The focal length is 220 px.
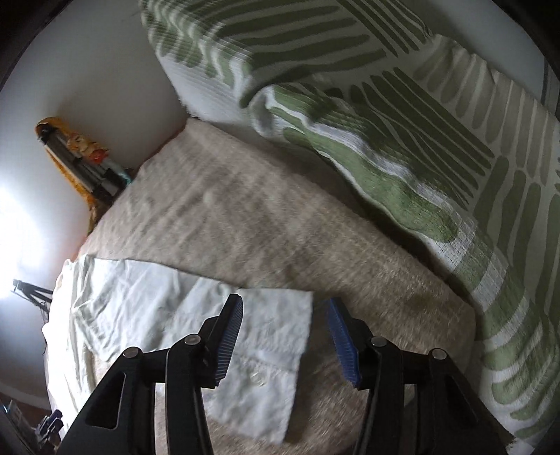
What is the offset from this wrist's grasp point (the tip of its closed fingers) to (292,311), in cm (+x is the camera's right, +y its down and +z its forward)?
(0.5, 0.6, 0.1)

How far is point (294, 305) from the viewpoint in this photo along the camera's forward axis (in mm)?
132

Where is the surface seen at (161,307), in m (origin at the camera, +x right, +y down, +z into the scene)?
(-0.106, 0.057, 0.162)

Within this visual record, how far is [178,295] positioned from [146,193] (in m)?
0.241

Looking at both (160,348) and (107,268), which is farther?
(107,268)

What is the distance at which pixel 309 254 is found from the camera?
151mm

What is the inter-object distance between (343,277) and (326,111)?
16.1 centimetres

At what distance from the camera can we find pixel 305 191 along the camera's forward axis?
173 millimetres

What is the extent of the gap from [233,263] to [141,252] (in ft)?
0.476

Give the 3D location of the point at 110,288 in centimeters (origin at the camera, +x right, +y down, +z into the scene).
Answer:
(-23.4, 6.2, 21.8)

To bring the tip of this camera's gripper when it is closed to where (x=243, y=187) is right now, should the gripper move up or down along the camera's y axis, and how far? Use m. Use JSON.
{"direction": "up", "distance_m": 0.089}

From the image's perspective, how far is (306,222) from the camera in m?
0.162

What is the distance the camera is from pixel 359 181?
0.536ft

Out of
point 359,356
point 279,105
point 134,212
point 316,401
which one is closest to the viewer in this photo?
point 359,356

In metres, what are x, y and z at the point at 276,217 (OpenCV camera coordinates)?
(-0.005, -0.020, 0.170)

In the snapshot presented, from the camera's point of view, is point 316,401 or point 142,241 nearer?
point 316,401

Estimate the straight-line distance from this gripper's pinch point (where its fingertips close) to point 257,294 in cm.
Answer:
2.1

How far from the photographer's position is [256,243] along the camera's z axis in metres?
0.163

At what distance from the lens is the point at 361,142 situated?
0.504 ft

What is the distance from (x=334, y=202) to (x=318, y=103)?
113 mm

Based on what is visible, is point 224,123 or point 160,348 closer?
point 160,348

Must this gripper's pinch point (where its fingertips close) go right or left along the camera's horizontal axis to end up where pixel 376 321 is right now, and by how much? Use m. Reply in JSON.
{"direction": "right", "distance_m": 0.058}

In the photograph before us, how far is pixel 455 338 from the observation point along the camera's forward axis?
9.4cm

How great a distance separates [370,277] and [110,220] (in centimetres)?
48.1

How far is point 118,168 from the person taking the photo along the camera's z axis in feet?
1.300

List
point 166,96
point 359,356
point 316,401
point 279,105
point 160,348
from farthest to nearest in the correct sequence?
point 166,96, point 279,105, point 160,348, point 316,401, point 359,356
